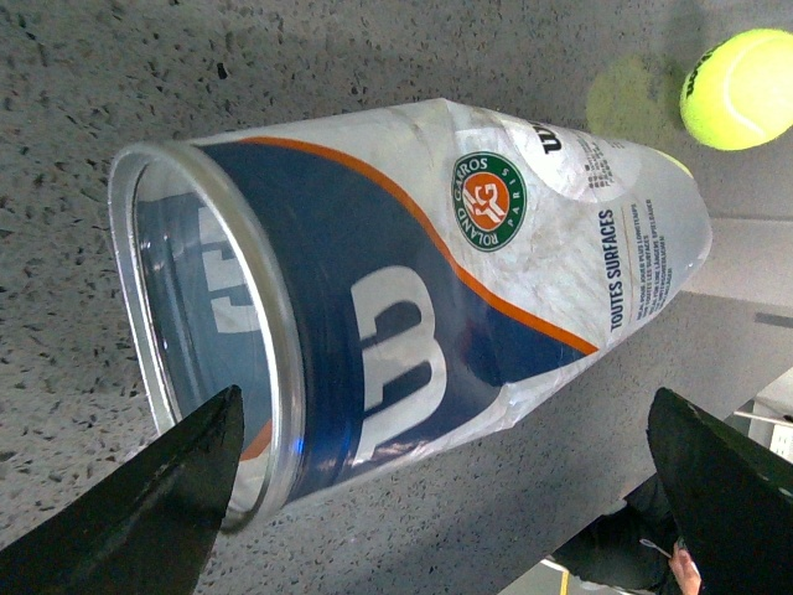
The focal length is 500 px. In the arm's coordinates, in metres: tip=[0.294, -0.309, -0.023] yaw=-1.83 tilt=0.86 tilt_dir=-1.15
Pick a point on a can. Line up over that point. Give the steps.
Can: at (400, 273)
Where the gripper would land: (415, 402)
Offset right in the picture ≈ -0.005 m
Offset up in the picture ≈ 0.028 m
Picture right, in the arm's axes = (cos(yaw), sin(yaw)) = (cos(-1.83), sin(-1.83)) = (-0.256, -0.967)
Picture up, in the arm's axes = (-sin(yaw), cos(yaw)) = (0.967, -0.256)
Move = offset right × picture right + offset up × picture up = -0.005 × (-0.256, -0.967) + 0.028 × (0.967, -0.256) = (0.028, -0.002) m
New position = tip + move = (0.294, -0.309) + (0.028, -0.002) = (0.322, -0.311) m
Distance to move = √(0.028² + (-0.002)²) = 0.028 m
Lined up already (within 0.02 m)? 0.028 ≥ 0.02, so no
